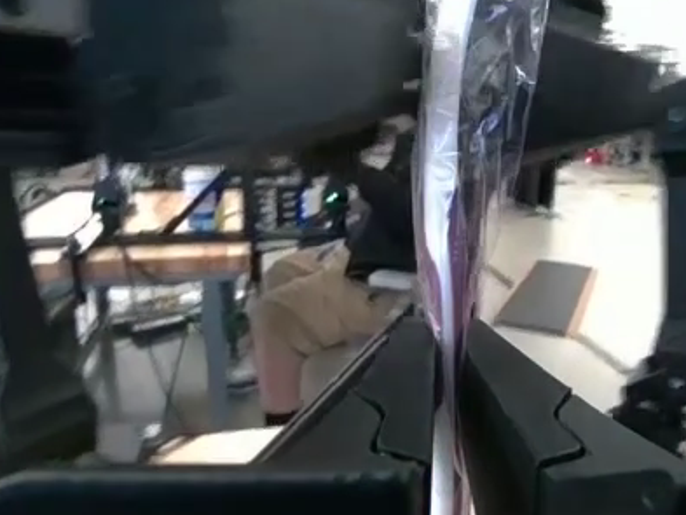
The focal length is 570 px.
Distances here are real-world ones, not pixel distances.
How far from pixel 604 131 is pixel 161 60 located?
0.09 m

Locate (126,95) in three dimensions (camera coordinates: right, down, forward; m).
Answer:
(-0.043, -0.033, 0.118)

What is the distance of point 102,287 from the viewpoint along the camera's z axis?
4.852 feet

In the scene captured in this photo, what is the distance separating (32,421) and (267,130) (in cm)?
45.1

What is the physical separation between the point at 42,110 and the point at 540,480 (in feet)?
0.42

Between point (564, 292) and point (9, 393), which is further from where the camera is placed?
point (564, 292)

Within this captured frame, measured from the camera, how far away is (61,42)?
0.13 metres

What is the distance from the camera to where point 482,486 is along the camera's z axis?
8.0 centimetres

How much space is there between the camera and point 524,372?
0.262ft

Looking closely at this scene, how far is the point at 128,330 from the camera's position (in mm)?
2592

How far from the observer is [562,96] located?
103mm

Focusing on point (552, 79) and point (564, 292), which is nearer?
point (552, 79)

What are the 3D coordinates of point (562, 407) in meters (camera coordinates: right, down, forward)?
(0.028, 0.019, 0.068)

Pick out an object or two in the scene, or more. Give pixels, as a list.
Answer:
- wrapped toothbrush (463, 147)

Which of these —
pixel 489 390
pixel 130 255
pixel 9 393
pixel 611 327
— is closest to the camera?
pixel 489 390

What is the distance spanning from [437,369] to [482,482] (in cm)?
1.8

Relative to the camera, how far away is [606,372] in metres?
2.62

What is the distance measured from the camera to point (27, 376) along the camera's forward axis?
0.46m
